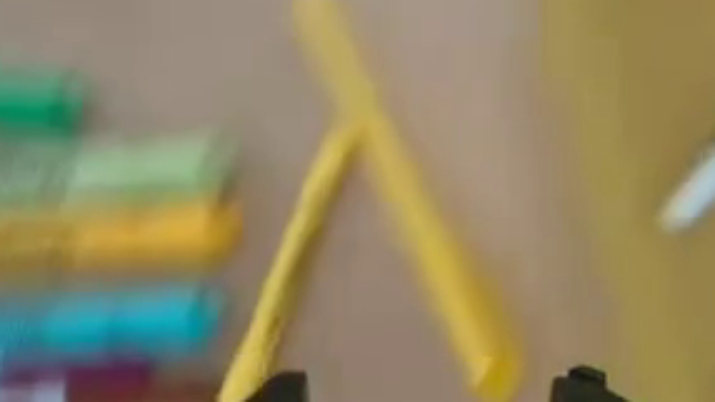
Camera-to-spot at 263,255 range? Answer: around 25.3 cm
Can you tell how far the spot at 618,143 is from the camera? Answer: around 25.0 cm
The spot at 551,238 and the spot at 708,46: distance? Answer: around 7.3 cm
